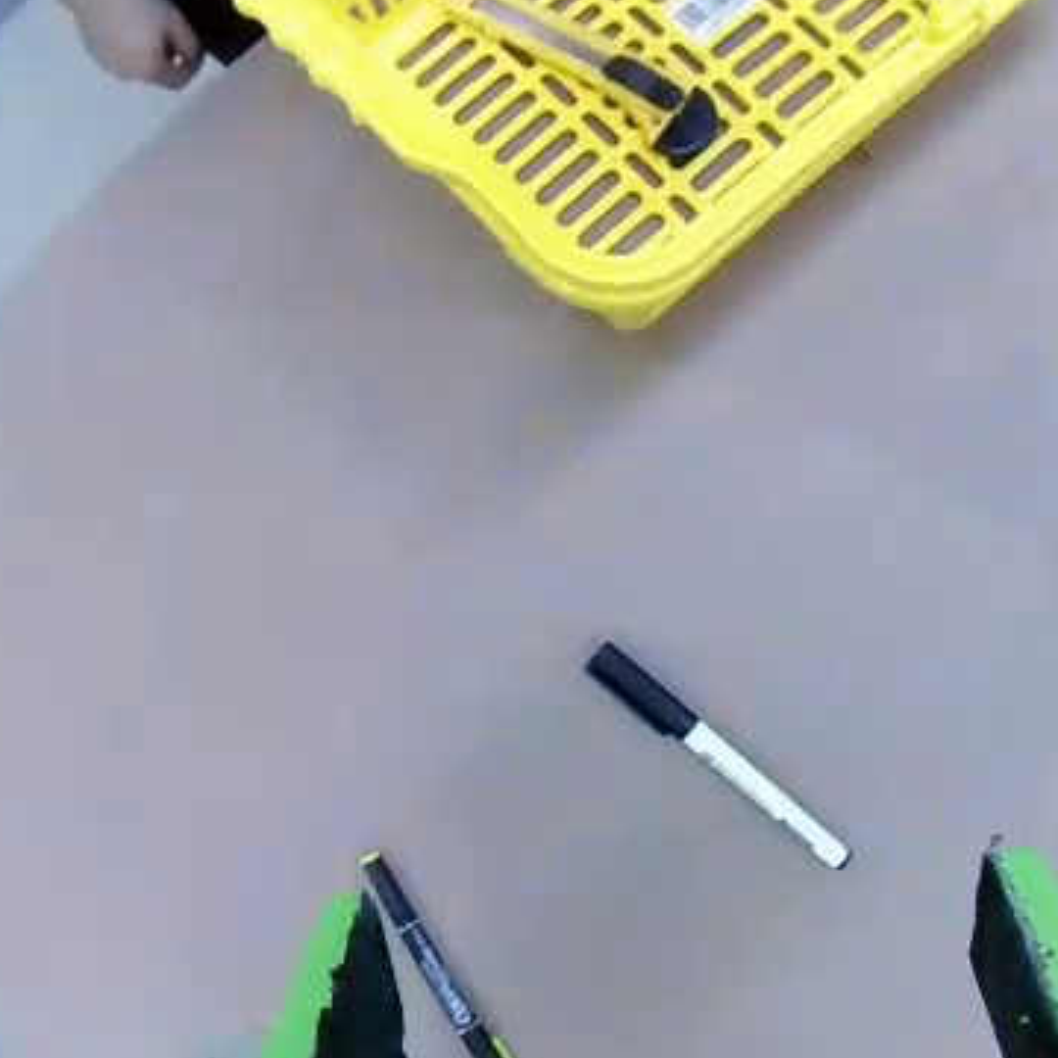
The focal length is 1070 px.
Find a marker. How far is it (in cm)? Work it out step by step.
Location: (609, 665)
Opposite edges: (594, 652), (845, 865)
Span in the image = sqrt((845 - 594)^2 + (865 - 652)^2) = 329 px
Physical span: about 14.0 cm
Distance = focal length * physical span / span in the image = 1070 * 14.0 / 329 = 45.5 cm
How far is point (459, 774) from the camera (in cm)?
44.1
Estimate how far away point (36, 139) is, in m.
1.385
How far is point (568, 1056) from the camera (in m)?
0.435
